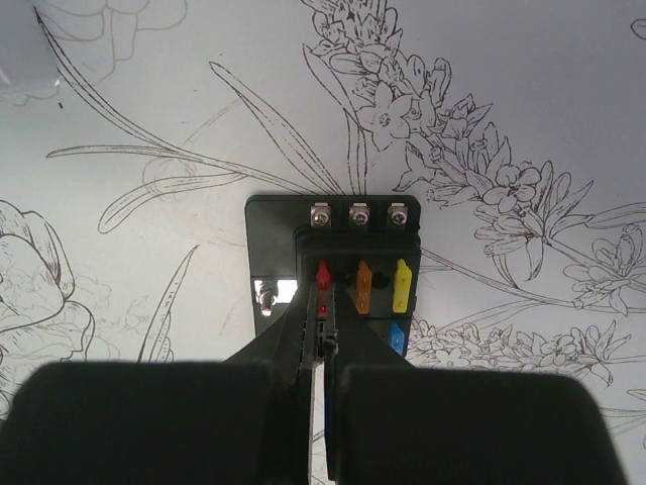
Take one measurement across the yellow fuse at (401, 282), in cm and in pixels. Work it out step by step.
Actual size ≈ 2.2 cm
Endpoints: (400, 314), (403, 261)
Apparent size = √((403 − 400)² + (314 − 261)²) = 53 px
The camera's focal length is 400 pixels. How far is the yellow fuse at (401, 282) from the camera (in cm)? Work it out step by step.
Depth = focal length × actual size ÷ apparent size = 400 × 2.2 ÷ 53 = 16.6 cm
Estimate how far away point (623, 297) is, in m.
0.193
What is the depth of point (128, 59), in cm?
13.4
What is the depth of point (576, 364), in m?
0.213
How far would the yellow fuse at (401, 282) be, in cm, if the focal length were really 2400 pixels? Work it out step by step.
Depth = focal length × actual size ÷ apparent size = 2400 × 2.2 ÷ 53 = 99.6 cm
